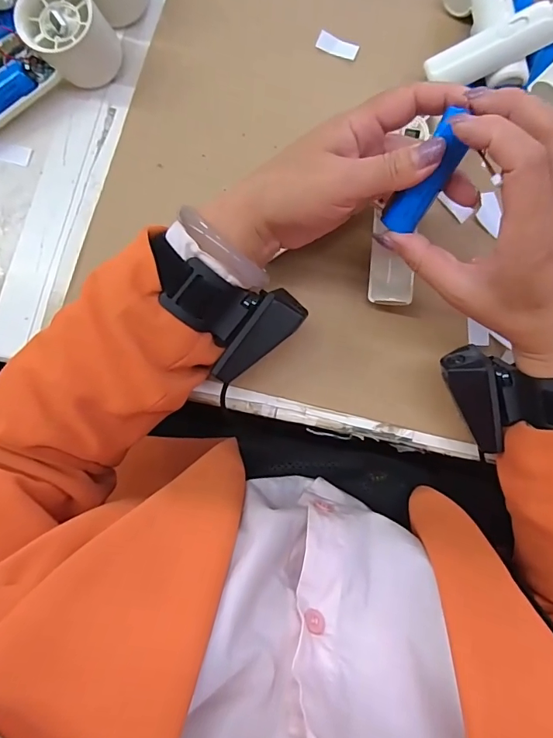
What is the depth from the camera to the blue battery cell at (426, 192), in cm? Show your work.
Edges: (466, 110), (390, 231)
Actual size parallel to the image plane: about 8.1 cm
Size in pixels = sqrt((466 - 390)^2 + (231 - 110)^2) = 143 px
Focal length: about 440 px
Depth = focal length * actual size / size in pixels = 440 * 8.1 / 143 = 24.9 cm
